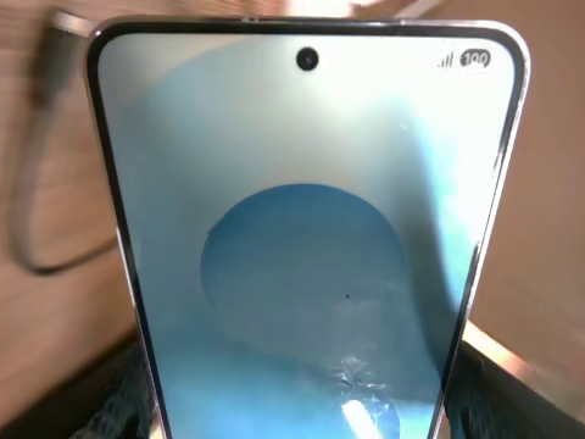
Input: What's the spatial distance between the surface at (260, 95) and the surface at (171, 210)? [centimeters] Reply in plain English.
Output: The 3D distance between the surface at (260, 95) and the surface at (171, 210) comes to 2.6 cm.
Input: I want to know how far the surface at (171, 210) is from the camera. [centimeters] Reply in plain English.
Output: Along the camera's viewing axis, the surface at (171, 210) is 7.3 cm out.
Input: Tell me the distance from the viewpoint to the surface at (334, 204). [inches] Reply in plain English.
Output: Looking through the camera, the surface at (334, 204) is about 2.8 in away.
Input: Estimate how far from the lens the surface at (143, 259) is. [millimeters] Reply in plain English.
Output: The estimated depth of the surface at (143, 259) from the camera is 77 mm.
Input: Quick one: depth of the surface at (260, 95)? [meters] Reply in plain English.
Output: The z-distance from the camera to the surface at (260, 95) is 0.064 m.
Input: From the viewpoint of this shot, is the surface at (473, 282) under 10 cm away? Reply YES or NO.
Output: YES
